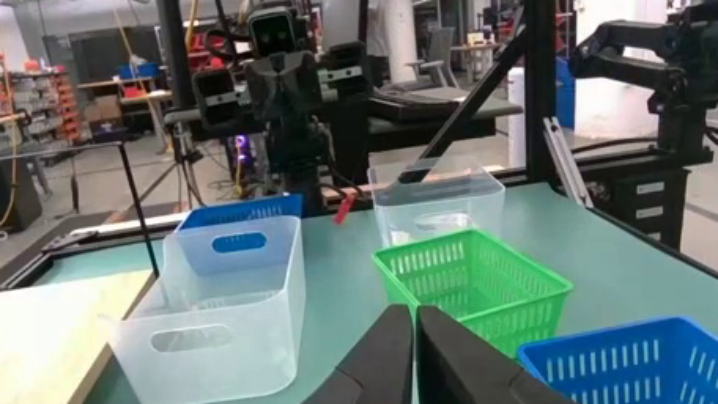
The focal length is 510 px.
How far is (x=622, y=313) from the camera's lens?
1.683 ft

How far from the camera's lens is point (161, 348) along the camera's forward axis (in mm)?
430

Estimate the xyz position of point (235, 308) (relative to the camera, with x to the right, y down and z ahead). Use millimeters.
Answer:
(-103, 90, 423)

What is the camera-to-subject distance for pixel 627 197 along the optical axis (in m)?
0.936

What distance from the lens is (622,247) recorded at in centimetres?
64.6

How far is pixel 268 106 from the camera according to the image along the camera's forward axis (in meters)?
0.701

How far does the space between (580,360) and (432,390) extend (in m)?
0.290

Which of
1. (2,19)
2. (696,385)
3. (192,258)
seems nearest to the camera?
(696,385)

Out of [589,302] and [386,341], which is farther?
[589,302]

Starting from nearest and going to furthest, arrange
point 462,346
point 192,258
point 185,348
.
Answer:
point 462,346 < point 185,348 < point 192,258

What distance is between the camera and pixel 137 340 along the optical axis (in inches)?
16.50

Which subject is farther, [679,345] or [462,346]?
[679,345]

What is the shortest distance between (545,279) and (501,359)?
395mm

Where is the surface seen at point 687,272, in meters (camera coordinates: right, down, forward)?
(0.376, 0.081, 0.570)

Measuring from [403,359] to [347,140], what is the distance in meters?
0.919

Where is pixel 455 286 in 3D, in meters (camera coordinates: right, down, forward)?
(0.109, 0.096, 0.568)

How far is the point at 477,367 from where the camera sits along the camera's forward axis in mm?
73

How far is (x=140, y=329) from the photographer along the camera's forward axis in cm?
41.6

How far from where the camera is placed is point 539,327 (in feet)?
1.365

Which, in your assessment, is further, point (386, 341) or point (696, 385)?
point (696, 385)

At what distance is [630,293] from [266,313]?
39.5 cm

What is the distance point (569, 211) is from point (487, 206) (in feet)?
0.752

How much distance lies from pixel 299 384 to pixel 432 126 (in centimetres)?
75.2
